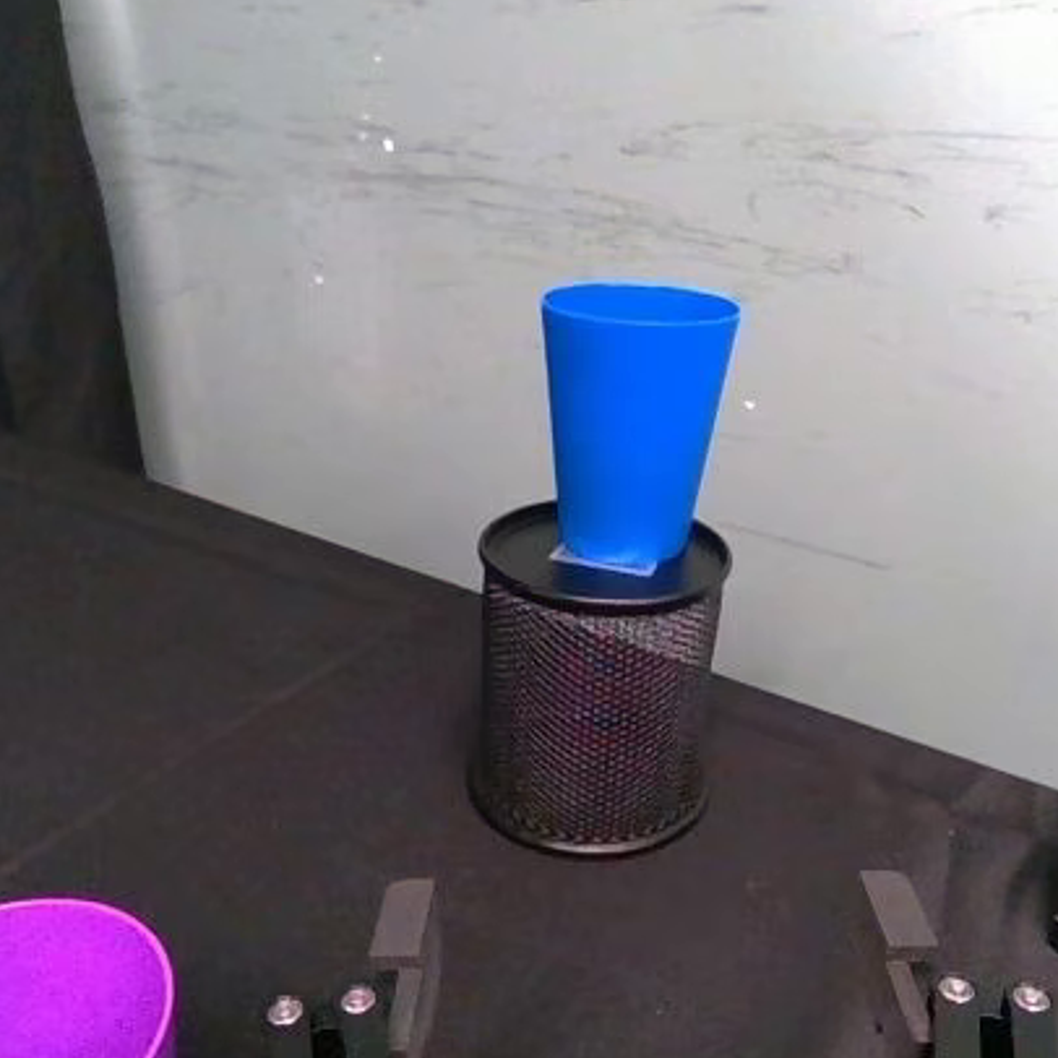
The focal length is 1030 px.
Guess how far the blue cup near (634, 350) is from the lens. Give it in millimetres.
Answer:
297 millimetres.
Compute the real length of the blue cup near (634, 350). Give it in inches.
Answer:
4 inches.
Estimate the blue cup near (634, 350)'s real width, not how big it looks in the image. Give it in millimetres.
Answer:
50 millimetres.
